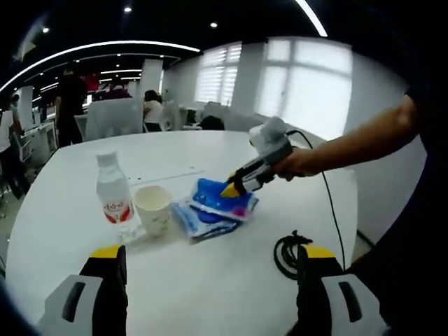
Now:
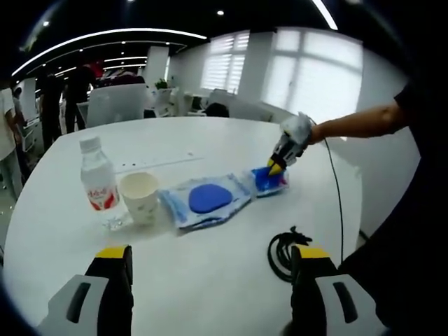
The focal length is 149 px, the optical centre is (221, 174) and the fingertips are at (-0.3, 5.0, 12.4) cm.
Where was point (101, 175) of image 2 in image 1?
[116, 188]
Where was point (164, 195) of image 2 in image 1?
[174, 207]
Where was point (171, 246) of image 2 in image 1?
[183, 254]
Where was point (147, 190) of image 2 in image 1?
[162, 202]
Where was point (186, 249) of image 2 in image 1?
[198, 256]
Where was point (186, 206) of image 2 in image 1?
[195, 216]
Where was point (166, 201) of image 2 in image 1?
[177, 212]
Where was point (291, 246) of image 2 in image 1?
[296, 247]
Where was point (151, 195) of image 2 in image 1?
[166, 207]
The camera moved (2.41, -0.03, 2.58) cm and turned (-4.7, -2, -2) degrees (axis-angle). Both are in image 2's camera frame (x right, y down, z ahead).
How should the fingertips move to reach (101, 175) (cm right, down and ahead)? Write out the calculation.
Match in image 1: (116, 188)
Lens distortion: too large to triangulate
Depth: about 16.6 cm
Right of the camera: about -17.8 cm
Down from the camera: about 0.1 cm
Offset = (right, down, depth) - fingertips = (-17.8, 0.1, 16.6) - (-0.3, 5.0, 12.4) = (-17.5, -4.9, 4.2) cm
Between the fingers? no
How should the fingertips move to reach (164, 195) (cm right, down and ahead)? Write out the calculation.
Match in image 1: (174, 207)
Lens distortion: too large to triangulate
Depth: about 30.2 cm
Right of the camera: about -12.4 cm
Down from the camera: about 4.6 cm
Offset = (right, down, depth) - fingertips = (-12.4, 4.6, 30.2) - (-0.3, 5.0, 12.4) = (-12.1, -0.4, 17.8) cm
Between the fingers? no
